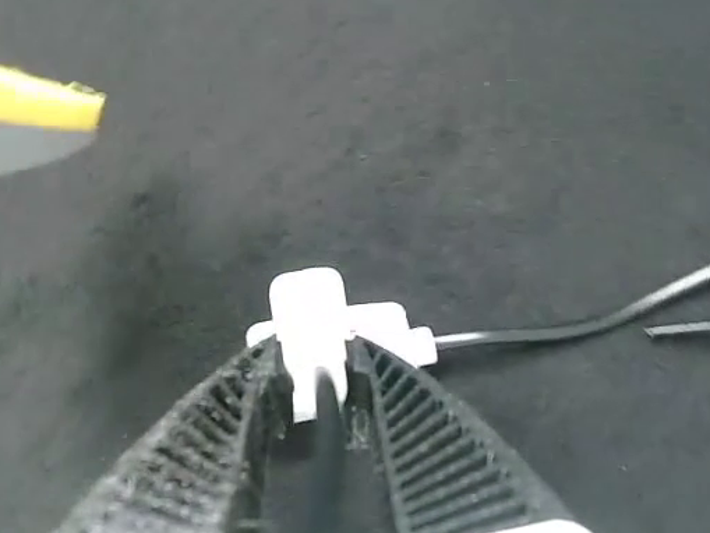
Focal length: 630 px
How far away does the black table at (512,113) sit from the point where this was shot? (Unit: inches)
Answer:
approximately 9.8 inches
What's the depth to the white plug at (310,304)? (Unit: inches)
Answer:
approximately 5.1 inches
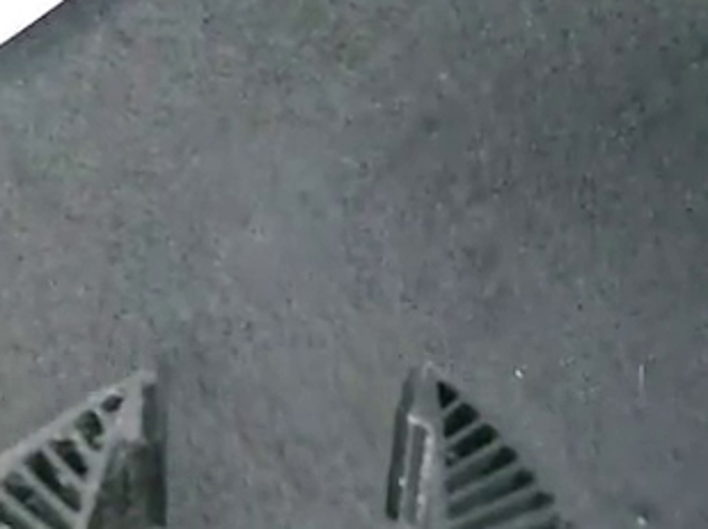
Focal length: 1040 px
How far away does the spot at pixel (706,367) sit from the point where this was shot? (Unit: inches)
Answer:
approximately 7.1 inches
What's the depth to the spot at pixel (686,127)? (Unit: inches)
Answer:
approximately 7.2 inches
